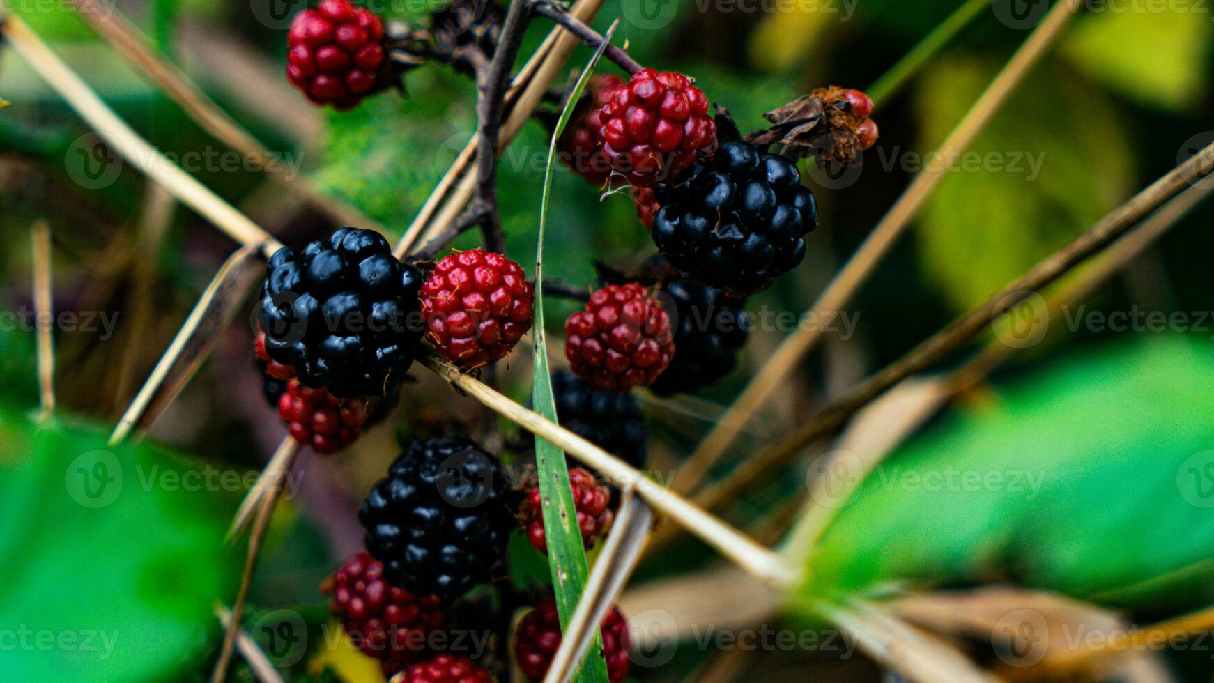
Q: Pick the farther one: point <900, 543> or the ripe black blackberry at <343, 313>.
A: ripe black blackberry at <343, 313>
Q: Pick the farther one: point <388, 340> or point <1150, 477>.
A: point <388, 340>
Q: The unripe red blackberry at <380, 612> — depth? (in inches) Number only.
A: 5.4
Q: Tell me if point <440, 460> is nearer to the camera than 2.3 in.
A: no
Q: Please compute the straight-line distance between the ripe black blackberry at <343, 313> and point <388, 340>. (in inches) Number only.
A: 0.2
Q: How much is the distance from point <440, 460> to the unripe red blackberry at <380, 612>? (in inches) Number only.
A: 0.9
